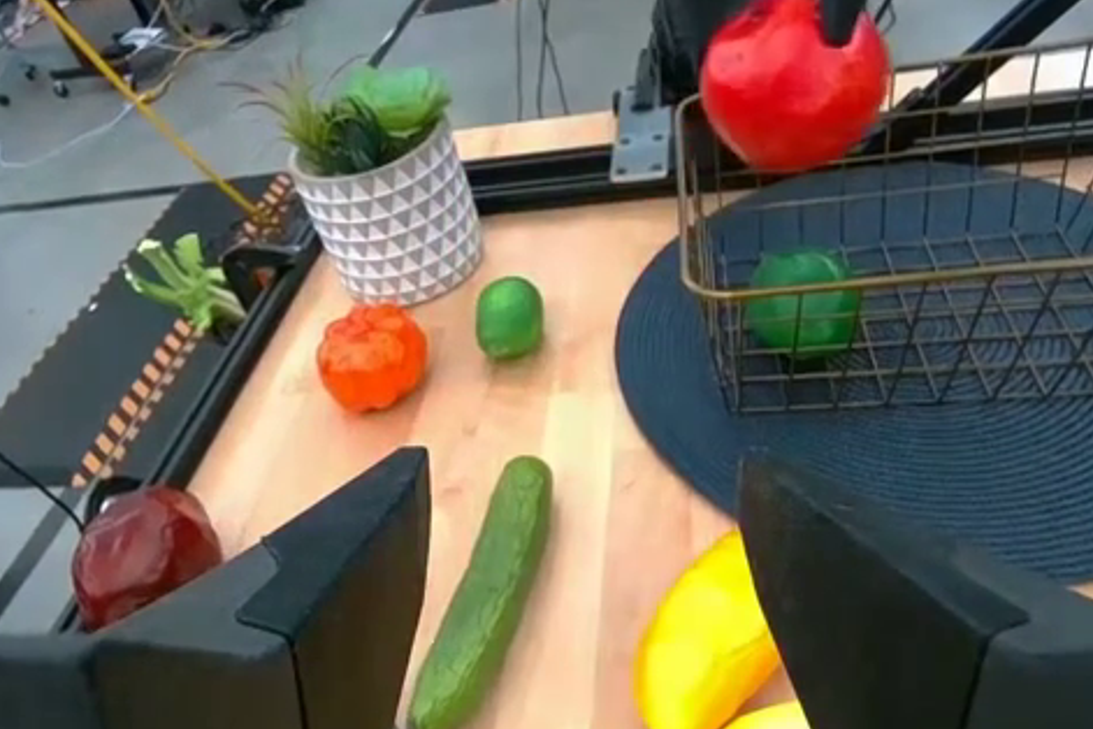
(1) If you rotated this photo by 180 degrees, would the cucumber be the lower of the two, compared with the lime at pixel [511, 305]?
Solution: no
(2) Treated as a south-up map, would the lime lie to the north of the cucumber?
Solution: no
